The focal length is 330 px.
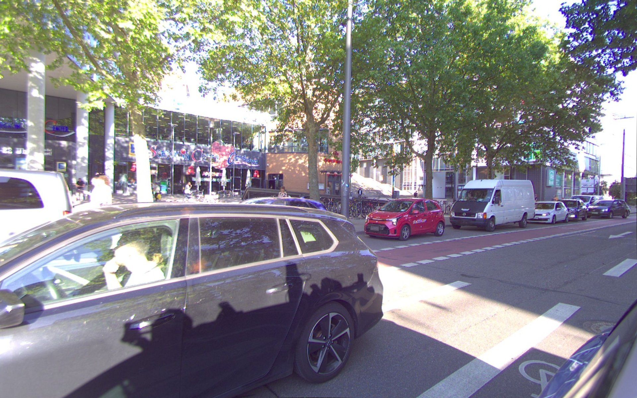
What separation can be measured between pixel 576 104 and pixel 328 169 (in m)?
26.2

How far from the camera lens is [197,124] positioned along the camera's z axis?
4701 cm

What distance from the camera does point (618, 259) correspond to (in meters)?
8.08

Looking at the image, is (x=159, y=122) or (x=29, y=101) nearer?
(x=29, y=101)

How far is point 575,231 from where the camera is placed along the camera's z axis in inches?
600

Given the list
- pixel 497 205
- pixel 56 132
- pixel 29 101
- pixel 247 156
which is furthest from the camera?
pixel 247 156

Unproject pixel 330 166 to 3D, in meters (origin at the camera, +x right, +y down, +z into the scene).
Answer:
(2.25, -3.86, 45.63)

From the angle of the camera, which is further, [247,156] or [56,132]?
[247,156]

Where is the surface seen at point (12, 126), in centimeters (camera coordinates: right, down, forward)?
(-2583, -565, 2815)

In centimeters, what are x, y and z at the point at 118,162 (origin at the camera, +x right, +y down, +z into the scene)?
(-2109, -346, 3558)

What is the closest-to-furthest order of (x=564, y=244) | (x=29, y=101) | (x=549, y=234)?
(x=564, y=244) → (x=549, y=234) → (x=29, y=101)

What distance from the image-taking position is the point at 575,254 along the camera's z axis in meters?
8.69

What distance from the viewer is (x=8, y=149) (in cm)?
2744

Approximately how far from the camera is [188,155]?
40.1m

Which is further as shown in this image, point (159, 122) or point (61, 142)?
point (159, 122)

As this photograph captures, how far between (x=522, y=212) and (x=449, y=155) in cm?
1940

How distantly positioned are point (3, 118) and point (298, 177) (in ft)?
101

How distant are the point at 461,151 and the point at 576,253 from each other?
97.4ft

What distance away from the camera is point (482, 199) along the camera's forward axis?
15.7 meters

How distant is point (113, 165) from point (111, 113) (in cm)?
518

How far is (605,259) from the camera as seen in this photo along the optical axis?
8.02 meters

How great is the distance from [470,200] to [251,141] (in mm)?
34256

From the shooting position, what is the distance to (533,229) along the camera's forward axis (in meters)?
15.9
